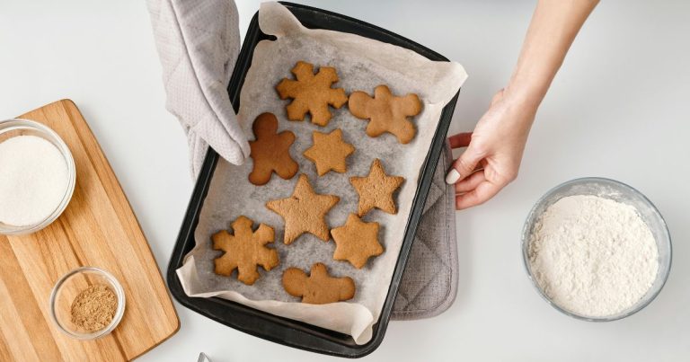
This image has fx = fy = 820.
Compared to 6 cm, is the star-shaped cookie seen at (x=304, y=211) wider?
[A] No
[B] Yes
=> B
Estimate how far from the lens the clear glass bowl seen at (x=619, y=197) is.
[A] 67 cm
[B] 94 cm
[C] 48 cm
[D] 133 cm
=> B
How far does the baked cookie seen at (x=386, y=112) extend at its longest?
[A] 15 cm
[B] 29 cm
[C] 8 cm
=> C
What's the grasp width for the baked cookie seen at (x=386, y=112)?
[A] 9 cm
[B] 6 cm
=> B
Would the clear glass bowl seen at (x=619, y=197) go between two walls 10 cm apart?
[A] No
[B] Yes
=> A
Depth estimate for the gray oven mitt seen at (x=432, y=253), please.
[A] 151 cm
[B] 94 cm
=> B
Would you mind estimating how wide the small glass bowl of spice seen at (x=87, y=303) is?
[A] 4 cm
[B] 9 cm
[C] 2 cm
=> B
